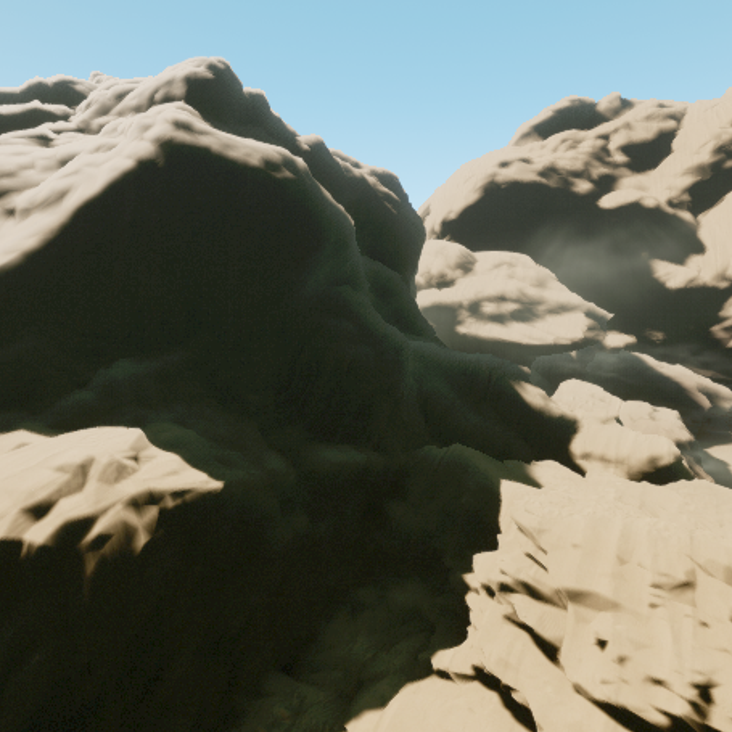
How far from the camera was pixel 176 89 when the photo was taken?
34687 millimetres

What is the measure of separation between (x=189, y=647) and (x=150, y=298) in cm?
1623

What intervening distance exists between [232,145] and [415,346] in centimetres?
1819

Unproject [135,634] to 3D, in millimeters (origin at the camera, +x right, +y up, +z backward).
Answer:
(-5383, -6242, -13321)

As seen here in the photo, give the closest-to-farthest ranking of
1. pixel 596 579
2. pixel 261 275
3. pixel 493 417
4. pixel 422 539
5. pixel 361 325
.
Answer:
1. pixel 596 579
2. pixel 422 539
3. pixel 261 275
4. pixel 361 325
5. pixel 493 417

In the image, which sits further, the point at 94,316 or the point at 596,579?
the point at 94,316

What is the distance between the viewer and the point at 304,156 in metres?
45.6

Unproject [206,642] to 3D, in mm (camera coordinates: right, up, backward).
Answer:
(-4266, -7402, -15234)

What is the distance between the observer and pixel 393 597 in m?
18.4

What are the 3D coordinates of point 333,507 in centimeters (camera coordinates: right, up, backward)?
(-120, -547, -2126)

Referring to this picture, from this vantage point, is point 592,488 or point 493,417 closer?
point 592,488

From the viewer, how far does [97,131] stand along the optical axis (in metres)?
35.2

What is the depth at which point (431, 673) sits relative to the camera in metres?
14.6

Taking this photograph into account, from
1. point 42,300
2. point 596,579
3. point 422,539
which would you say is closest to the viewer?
point 596,579

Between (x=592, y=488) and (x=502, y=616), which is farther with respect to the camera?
(x=592, y=488)

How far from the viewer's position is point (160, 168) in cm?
2589

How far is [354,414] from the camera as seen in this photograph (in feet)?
83.0

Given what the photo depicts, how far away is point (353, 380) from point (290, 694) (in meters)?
13.8

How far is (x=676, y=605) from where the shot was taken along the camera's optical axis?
13.2 meters

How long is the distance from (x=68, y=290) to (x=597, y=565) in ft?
75.4

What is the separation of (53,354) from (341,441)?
40.7 feet

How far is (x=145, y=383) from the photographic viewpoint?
71.0 feet

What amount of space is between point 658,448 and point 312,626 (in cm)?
2559
